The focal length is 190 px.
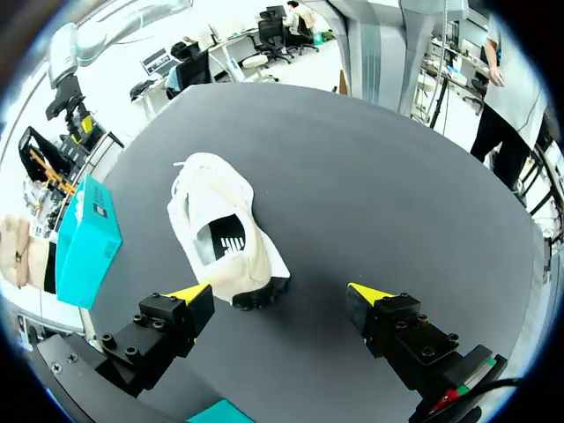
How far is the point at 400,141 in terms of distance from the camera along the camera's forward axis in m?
0.297

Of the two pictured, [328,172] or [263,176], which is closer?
[328,172]

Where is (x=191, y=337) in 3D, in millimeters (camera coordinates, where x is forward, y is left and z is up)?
(73, 46, -63)

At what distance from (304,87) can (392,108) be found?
0.425m

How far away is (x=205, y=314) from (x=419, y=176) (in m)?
0.356

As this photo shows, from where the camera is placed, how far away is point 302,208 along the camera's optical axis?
0.280 m

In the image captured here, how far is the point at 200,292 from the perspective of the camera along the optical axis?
0.311 feet

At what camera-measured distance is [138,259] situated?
1.028 ft

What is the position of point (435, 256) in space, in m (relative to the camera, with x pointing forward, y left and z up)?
(0.198, -0.227, -0.058)

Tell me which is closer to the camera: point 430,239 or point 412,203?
point 430,239

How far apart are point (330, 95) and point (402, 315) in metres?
0.504

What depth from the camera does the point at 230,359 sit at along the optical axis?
0.650 ft

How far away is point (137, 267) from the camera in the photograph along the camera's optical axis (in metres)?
0.305

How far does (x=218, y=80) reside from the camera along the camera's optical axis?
244.7 centimetres

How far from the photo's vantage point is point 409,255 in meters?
0.211

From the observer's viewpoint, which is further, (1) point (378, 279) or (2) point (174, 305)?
(1) point (378, 279)

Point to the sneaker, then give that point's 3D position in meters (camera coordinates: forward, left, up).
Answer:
[226,231], at (0.237, 0.070, -0.020)

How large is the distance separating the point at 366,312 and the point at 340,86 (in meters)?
1.533
